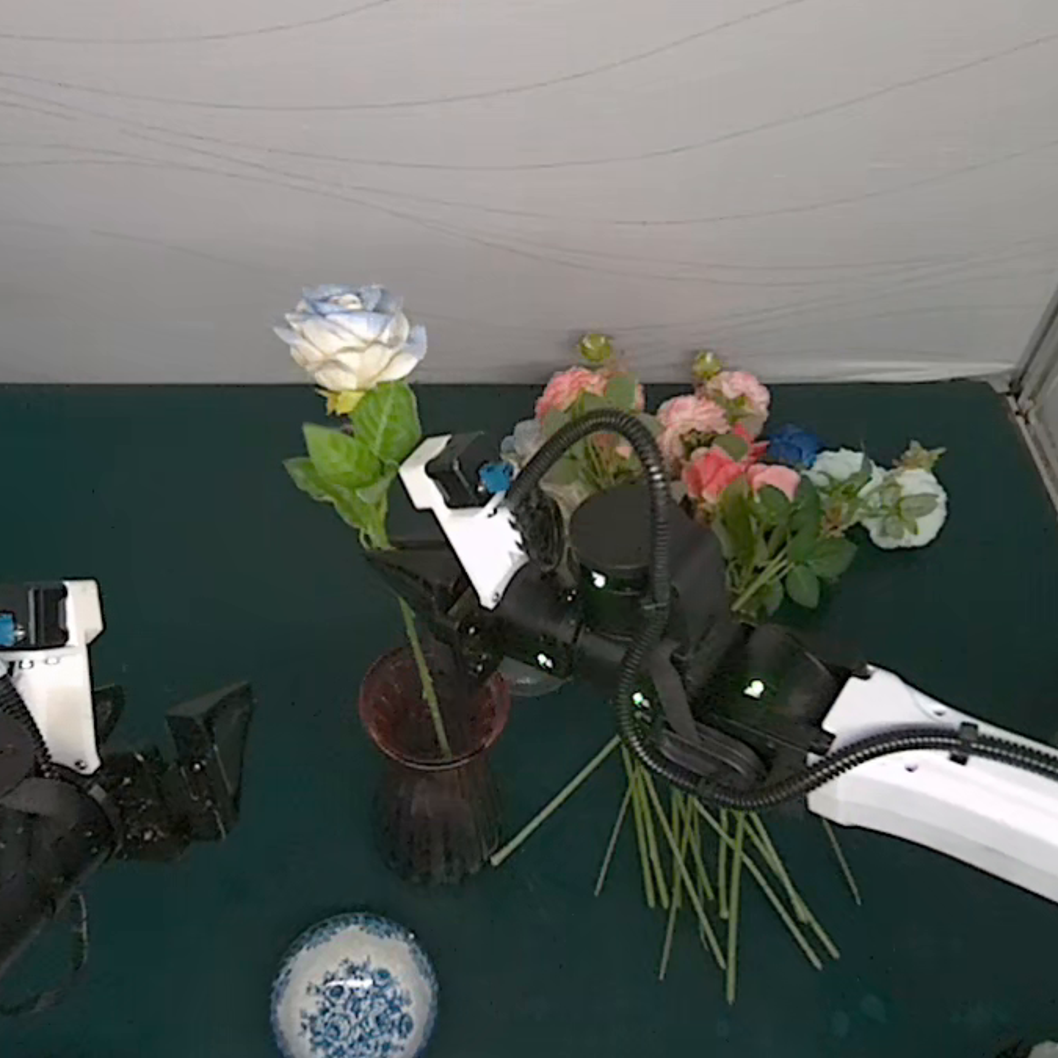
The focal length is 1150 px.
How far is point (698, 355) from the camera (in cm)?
121.5
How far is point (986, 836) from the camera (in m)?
0.493
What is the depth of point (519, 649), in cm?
62.2
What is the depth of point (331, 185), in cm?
109.6
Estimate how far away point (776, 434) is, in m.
1.136
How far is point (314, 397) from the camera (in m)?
0.630
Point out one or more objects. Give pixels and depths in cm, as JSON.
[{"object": "blue white porcelain bowl", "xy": [353, 1000], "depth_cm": 82.9}]
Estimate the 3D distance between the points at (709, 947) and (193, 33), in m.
0.844
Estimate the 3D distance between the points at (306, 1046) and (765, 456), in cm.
67.1
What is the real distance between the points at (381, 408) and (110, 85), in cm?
54.7
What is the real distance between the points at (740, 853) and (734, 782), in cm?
38.8
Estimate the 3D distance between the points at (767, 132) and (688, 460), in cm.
30.5
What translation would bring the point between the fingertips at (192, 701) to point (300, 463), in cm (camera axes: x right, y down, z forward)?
5.8, -13.5, 2.3
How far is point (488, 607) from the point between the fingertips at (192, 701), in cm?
17.5
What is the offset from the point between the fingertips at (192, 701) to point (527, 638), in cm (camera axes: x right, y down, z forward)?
18.7, -3.9, -2.6
